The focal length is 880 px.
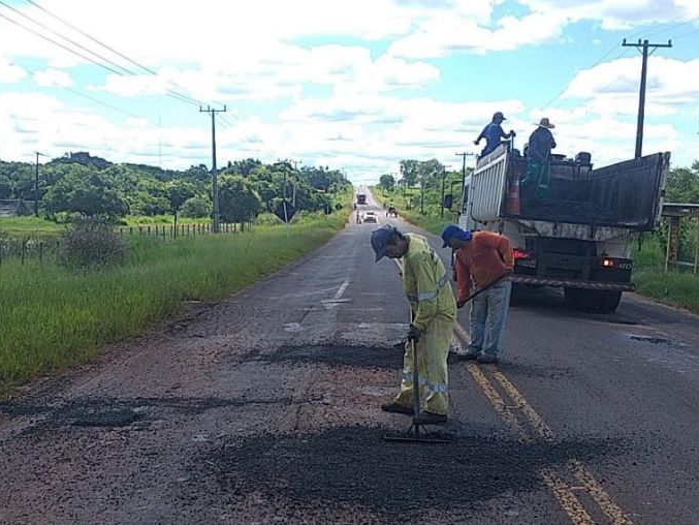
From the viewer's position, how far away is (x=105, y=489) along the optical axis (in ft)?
16.9

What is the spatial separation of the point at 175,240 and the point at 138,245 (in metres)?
6.04

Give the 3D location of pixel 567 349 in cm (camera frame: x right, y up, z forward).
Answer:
(260, -104, 1041)

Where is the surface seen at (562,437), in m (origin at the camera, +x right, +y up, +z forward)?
(1.55, -1.27, 6.34)

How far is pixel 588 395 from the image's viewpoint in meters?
7.87

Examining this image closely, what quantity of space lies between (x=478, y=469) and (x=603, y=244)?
9.58 meters

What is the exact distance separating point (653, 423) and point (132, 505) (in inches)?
163

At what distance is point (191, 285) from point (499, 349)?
27.0 ft

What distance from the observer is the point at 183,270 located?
1822 cm

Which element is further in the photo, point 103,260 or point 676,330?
point 103,260

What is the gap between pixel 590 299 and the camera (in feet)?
49.6

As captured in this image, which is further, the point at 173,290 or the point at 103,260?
the point at 103,260

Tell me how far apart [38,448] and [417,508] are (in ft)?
9.31

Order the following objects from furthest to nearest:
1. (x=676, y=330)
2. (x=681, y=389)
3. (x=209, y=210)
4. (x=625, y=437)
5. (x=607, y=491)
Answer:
(x=209, y=210) → (x=676, y=330) → (x=681, y=389) → (x=625, y=437) → (x=607, y=491)

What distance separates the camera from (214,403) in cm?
740

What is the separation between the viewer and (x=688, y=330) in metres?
13.2

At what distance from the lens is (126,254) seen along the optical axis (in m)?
23.4

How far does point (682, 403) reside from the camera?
25.2 feet

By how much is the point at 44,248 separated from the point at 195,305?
10676 millimetres

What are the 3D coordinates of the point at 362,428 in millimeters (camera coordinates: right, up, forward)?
(100, -1230, 6507)

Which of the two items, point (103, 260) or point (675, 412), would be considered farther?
point (103, 260)

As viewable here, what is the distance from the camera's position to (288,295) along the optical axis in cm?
1711

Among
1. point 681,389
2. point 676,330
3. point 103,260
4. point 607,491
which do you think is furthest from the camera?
point 103,260
